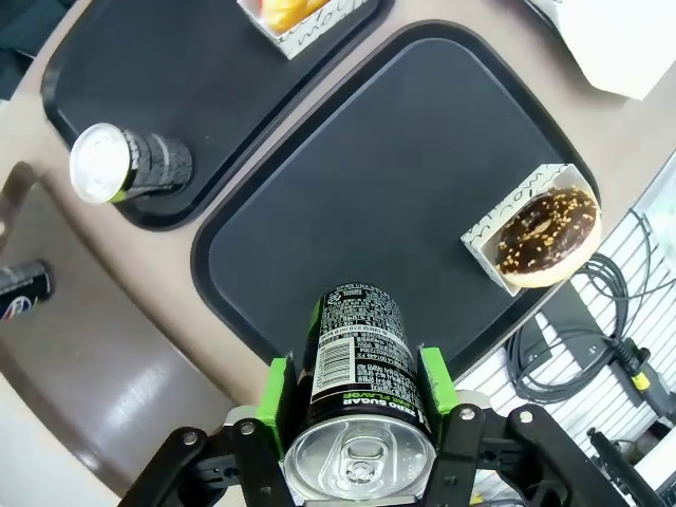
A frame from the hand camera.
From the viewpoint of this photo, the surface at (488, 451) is 9.7 cm away.
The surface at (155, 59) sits 29.1 cm from the camera.
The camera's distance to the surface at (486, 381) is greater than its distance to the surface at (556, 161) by 22.3 cm.
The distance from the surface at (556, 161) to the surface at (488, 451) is 30.7 cm.
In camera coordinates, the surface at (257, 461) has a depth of 8.7 cm.
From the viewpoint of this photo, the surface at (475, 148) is 30.9 cm away.
